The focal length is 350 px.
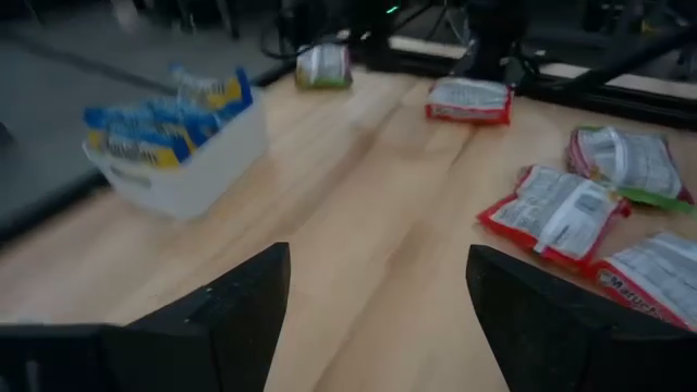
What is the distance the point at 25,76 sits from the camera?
2844 millimetres

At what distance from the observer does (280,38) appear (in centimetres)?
319.2

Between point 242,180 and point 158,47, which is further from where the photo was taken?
point 158,47

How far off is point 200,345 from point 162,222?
406 mm

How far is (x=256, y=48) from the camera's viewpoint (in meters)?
3.21

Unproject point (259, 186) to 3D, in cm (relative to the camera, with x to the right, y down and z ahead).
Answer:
(-11.8, -1.7, 45.7)

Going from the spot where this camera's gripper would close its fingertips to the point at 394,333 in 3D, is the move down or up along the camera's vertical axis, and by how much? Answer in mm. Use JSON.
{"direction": "down", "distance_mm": 99}

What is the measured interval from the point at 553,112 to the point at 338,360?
0.55m

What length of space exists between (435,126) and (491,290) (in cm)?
50.2

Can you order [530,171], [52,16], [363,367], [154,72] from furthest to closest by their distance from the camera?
1. [52,16]
2. [154,72]
3. [530,171]
4. [363,367]

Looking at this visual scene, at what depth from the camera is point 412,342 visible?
0.995 ft

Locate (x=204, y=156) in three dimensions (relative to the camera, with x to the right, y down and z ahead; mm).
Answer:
(-167, -49, 400)

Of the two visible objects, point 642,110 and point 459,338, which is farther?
point 642,110

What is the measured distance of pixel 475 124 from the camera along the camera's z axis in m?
0.57

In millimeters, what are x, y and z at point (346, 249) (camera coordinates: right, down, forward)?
(-5, 54, 379)

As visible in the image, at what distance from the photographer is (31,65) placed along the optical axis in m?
3.00

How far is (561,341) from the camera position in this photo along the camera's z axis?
6.6 cm

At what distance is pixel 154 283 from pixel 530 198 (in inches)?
15.88

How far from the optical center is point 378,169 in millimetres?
483

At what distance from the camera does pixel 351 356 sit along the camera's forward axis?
0.968 ft

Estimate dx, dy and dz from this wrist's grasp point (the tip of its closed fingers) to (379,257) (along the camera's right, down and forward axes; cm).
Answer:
(2.0, 4.2, 26.2)

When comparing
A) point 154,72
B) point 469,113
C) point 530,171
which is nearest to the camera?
point 530,171

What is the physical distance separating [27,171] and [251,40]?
213.5 cm

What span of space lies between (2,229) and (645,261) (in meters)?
0.67

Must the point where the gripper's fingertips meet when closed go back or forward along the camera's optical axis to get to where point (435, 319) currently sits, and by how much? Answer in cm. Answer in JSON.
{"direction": "forward", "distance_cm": 21.0}

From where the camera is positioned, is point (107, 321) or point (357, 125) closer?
point (107, 321)

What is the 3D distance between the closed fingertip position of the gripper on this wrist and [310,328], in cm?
23.0
